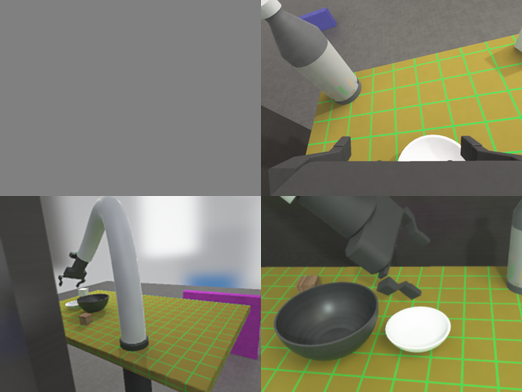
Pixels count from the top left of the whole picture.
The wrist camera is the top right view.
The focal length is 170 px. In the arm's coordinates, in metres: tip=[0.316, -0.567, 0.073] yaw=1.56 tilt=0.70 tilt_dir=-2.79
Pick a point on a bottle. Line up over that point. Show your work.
Bottle: at (311, 53)
Where the gripper would land if lowered straight down: (424, 168)
Gap right in the picture ~ -0.130 m
Gap up in the picture ~ 0.139 m
Picture right, in the arm's axes = (cos(yaw), sin(yaw)) = (cos(1.56), sin(1.56)) = (0.011, 1.000)
Picture up, in the arm's axes = (-sin(yaw), cos(yaw)) = (-1.000, 0.011)
Move = gap right * picture right + gap up * picture up = -0.130 * (0.011, 1.000) + 0.139 * (-1.000, 0.011) = (-0.140, -0.128) m
Goal = tip + move = (0.316, -0.567) + (-0.140, -0.128) = (0.176, -0.695) m
Length of the move = sqrt((-0.140)**2 + (-0.128)**2) = 0.190 m
Lined up before moving (within 0.02 m)? 0.190 >= 0.02, so no
